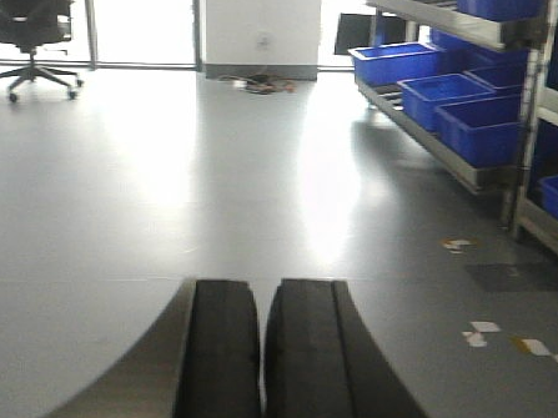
From where the picture was taken, the point at (185,235) is about 2.22 m away.
The camera depth at the point at (86,358) is 1.55 m.
The distance between the camera and the point at (503,306) comes out to 1.90 m.
The distance from the camera to the point at (327,187) is 2.73 m.
From where the picture was taken, the point at (328,176) is about 2.84 m away.
The depth of the point at (70,241) is 2.12 m.
